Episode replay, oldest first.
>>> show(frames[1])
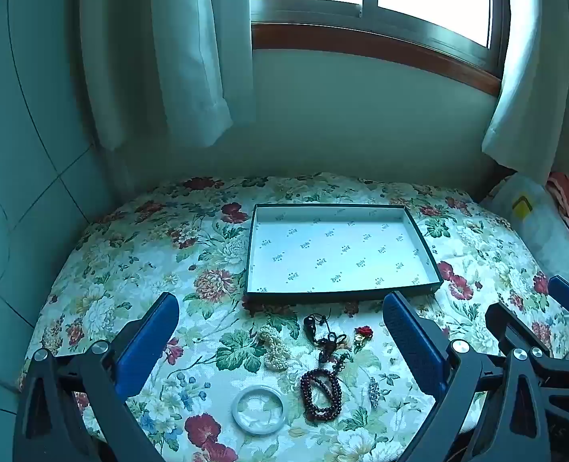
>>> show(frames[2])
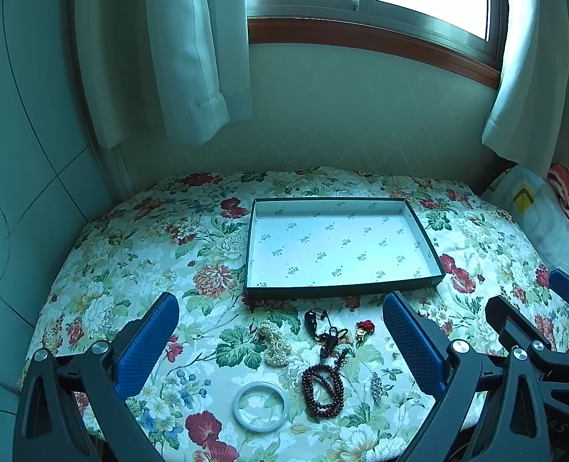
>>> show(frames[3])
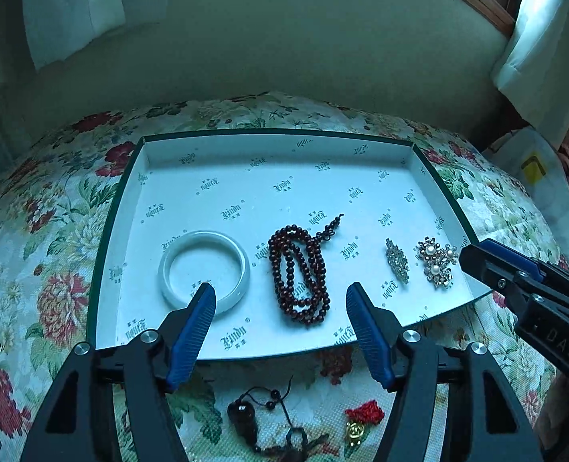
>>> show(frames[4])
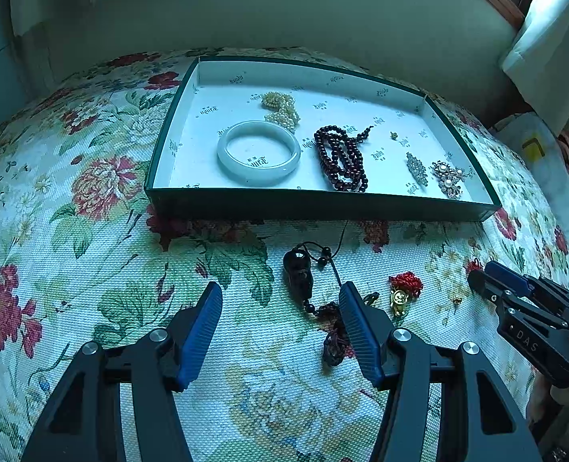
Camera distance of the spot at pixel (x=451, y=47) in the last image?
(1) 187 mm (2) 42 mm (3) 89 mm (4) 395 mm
4
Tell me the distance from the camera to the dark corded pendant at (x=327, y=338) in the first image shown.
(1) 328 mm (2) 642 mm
1
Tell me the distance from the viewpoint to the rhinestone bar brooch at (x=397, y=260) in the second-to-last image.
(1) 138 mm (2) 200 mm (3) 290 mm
2
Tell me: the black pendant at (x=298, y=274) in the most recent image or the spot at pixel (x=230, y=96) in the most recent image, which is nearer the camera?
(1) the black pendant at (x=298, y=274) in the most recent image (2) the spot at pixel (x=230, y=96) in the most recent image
1
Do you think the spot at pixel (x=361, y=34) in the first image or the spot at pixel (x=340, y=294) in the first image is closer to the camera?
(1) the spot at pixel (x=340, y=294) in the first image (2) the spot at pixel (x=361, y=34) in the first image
1
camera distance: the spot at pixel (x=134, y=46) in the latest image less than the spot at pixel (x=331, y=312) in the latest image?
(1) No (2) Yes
1
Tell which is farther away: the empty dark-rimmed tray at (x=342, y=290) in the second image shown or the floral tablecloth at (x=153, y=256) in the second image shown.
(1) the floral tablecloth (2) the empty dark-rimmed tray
1
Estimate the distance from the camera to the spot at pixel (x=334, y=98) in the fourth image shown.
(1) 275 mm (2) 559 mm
1
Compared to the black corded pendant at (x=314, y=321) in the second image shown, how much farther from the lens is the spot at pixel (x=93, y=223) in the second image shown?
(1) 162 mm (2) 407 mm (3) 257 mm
1
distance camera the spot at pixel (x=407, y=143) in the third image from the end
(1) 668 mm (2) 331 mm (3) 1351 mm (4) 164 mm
1
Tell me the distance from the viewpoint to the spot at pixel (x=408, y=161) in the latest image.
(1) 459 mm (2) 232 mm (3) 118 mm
2
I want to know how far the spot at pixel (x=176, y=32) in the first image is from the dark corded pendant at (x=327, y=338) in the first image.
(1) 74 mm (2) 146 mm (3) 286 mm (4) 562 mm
4
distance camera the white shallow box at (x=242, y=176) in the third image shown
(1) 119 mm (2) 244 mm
2
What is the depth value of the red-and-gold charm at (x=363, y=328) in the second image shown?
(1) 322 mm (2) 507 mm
1
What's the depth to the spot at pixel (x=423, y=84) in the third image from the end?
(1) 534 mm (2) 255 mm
1
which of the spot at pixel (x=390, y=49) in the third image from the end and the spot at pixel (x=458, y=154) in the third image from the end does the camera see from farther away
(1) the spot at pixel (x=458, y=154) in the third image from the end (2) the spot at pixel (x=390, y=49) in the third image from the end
1
